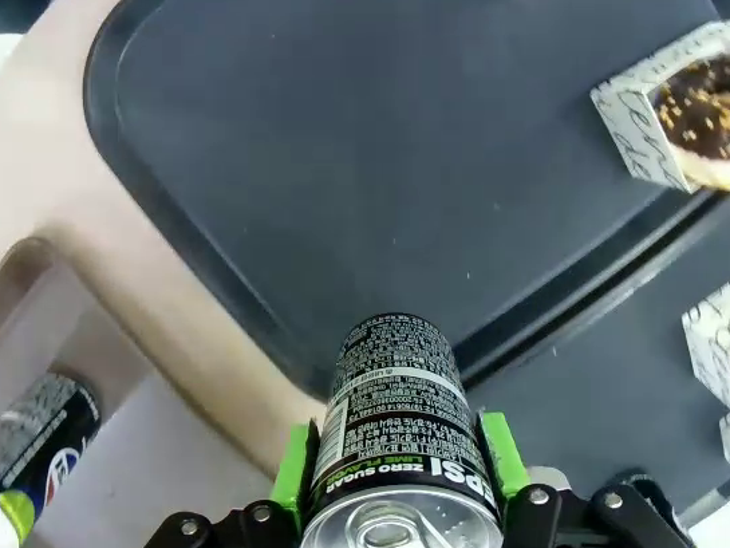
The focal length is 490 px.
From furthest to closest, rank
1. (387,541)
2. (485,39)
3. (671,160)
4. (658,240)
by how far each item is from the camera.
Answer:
(658,240)
(485,39)
(671,160)
(387,541)

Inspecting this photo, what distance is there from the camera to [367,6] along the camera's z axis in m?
0.208

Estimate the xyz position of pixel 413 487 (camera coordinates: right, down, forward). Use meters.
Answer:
(0.010, 0.043, 0.092)

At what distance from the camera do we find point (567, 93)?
0.221 meters

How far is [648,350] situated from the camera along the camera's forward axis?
0.266 metres

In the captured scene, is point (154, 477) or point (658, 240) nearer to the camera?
point (658, 240)

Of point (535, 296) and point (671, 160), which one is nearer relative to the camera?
point (671, 160)

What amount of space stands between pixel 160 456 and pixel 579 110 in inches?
12.62

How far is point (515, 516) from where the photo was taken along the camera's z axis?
0.292 feet

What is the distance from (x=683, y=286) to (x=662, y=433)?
0.113m

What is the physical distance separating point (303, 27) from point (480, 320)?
17.7cm

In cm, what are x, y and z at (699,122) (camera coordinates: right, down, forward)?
(13.8, -6.5, 16.1)

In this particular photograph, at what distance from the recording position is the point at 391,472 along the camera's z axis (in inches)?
3.81

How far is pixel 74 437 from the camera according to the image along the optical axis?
0.229 m

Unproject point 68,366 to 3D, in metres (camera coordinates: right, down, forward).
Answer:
(-0.185, 0.055, 0.261)

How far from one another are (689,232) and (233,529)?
27.9 centimetres

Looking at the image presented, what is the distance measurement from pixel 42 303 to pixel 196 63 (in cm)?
16.7

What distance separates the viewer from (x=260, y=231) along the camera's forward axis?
241 mm

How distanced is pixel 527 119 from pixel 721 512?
0.709 metres

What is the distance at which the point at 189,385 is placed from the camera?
0.268 metres

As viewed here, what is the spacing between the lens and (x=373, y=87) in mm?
221

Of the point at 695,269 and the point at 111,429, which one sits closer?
the point at 695,269

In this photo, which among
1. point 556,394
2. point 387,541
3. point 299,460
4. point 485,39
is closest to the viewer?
point 387,541
